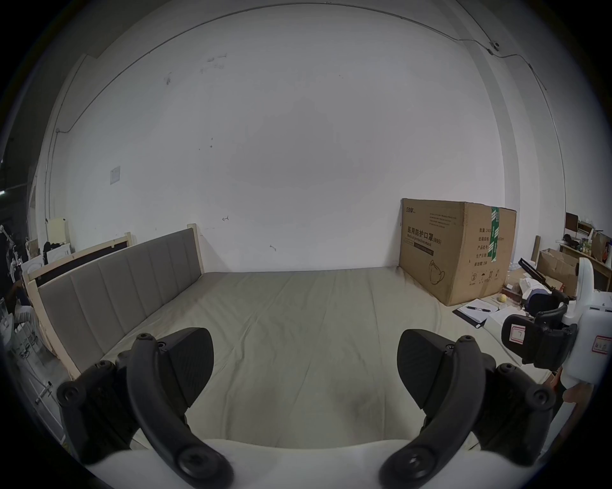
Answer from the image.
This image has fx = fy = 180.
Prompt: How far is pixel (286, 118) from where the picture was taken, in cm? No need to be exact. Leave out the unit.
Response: 103

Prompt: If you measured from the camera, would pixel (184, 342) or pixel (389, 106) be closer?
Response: pixel (184, 342)

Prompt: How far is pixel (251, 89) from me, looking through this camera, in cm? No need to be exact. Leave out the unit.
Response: 96

